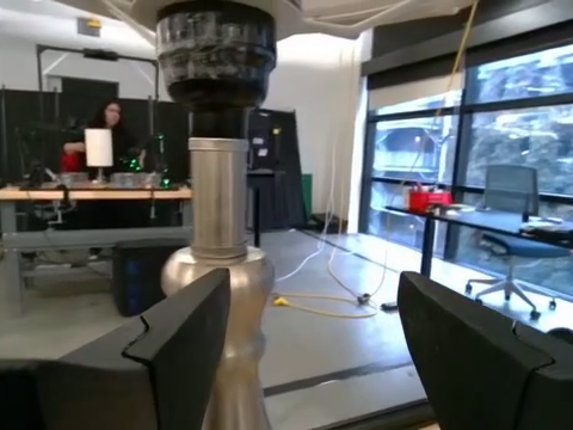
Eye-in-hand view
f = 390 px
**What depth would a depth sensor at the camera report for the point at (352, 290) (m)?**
About 3.25 metres.

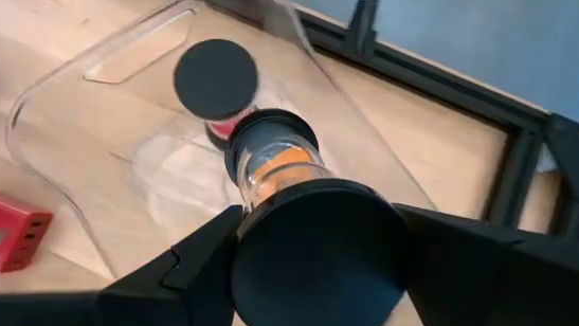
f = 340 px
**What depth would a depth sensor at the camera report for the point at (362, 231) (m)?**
About 0.08 metres.

